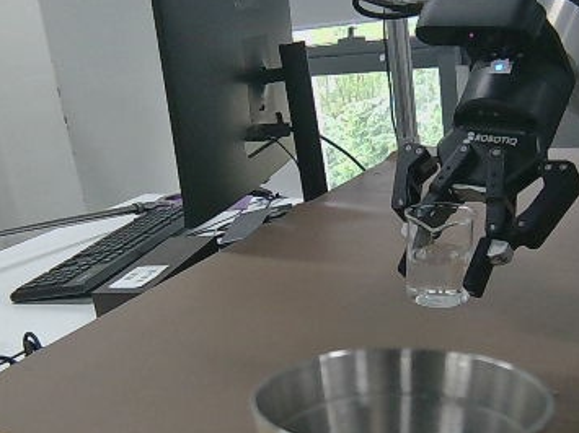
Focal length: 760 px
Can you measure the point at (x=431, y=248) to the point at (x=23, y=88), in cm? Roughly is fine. 215 centimetres
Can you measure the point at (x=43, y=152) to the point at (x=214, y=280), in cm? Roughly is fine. 175 centimetres
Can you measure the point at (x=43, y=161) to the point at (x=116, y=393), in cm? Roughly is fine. 197 centimetres
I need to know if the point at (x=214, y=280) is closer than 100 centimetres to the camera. Yes
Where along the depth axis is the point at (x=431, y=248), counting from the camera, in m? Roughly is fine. 0.50 metres
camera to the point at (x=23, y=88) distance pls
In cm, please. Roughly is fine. 241 centimetres
